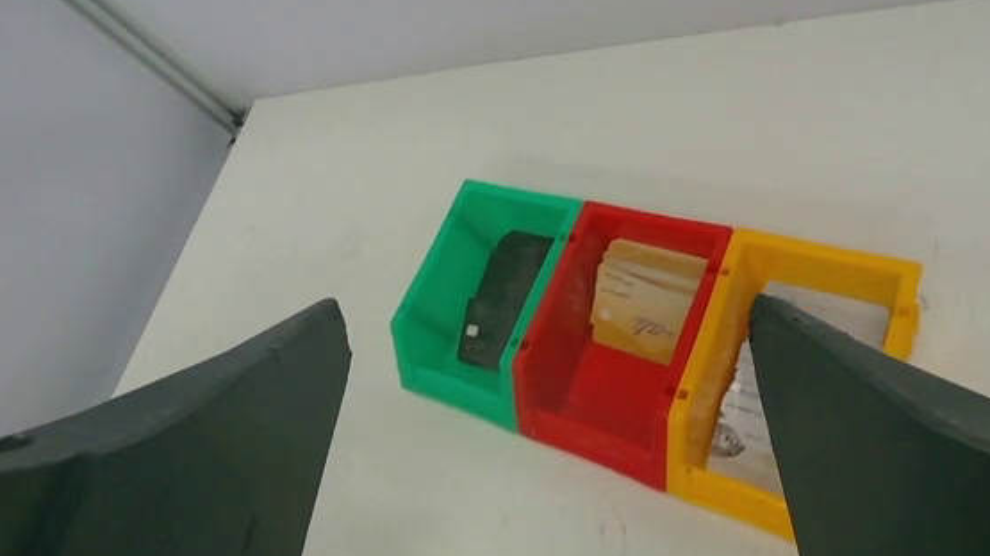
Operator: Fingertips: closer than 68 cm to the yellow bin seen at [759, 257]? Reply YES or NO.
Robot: YES
